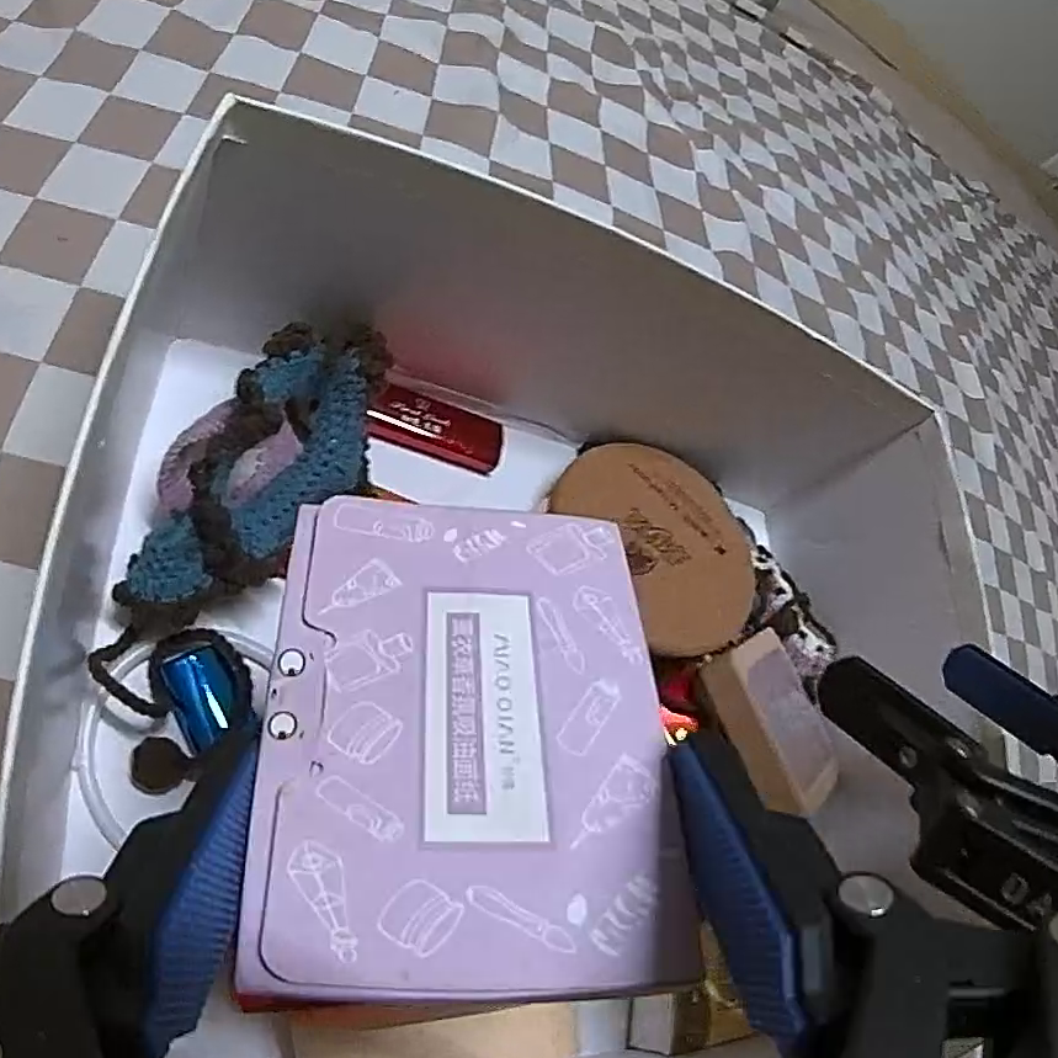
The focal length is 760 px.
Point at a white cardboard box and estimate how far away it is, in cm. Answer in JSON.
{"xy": [570, 249], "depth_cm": 22.4}
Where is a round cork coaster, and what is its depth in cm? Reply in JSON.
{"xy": [650, 541], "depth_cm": 29.9}
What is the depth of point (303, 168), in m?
0.196
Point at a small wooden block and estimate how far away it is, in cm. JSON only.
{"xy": [766, 726], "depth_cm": 26.5}
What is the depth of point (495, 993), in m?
0.089
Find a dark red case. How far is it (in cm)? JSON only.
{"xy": [435, 429], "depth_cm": 29.3}
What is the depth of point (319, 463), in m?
0.243
